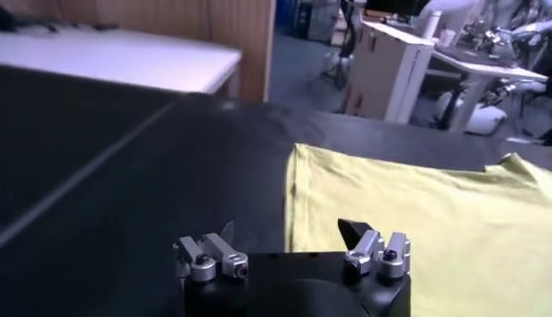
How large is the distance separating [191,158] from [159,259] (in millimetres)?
183

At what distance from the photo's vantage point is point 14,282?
0.240m

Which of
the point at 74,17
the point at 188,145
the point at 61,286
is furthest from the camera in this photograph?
the point at 74,17

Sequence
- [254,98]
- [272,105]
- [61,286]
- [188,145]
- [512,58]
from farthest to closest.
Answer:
[512,58] → [254,98] → [272,105] → [188,145] → [61,286]

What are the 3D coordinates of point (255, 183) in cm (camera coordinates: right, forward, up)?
(-2.8, 39.4, -3.4)

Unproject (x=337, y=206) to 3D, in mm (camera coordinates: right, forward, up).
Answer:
(80, 369, -61)

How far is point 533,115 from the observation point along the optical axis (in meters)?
3.261

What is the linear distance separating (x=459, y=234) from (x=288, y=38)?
19.881 ft

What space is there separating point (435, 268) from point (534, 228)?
7.51 inches

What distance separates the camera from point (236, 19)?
1131 mm

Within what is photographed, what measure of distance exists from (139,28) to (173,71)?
2.376 feet

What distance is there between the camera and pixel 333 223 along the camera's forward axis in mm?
341

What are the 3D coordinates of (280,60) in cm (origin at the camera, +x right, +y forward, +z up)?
(6.8, 423.7, 148.0)

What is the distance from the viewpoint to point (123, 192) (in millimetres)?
348

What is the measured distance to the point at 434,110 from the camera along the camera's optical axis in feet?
10.191

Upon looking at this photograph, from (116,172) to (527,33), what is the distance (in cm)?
290.6

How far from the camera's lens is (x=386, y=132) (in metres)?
0.583

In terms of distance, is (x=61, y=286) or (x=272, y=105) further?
(x=272, y=105)

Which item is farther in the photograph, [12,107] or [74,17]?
[74,17]

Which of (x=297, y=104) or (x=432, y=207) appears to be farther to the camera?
(x=297, y=104)

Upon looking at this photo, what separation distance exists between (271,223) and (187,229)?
94mm

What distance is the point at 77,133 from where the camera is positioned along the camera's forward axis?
449 mm

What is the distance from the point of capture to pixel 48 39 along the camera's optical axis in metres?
0.906
